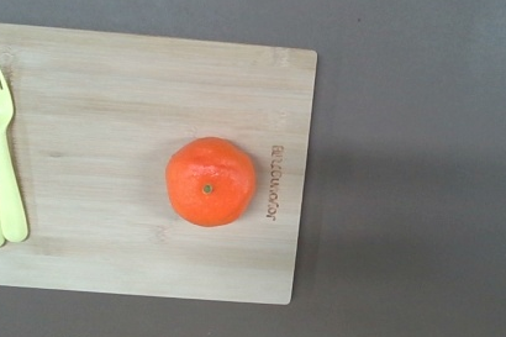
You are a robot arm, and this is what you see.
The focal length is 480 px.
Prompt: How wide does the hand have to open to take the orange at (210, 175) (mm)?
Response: I'd say 72 millimetres.

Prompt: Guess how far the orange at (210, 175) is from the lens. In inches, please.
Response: It's roughly 14.9 inches from the lens.

